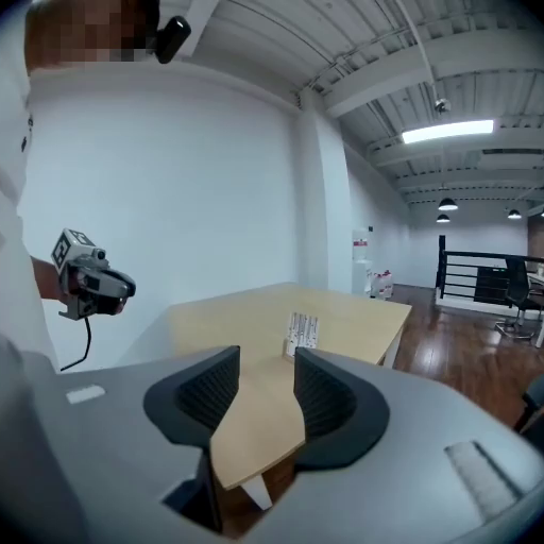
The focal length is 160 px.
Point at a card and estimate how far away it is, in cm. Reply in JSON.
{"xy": [302, 329], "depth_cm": 42.7}
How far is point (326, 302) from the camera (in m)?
0.879
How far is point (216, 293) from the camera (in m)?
1.137
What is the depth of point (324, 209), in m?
1.437
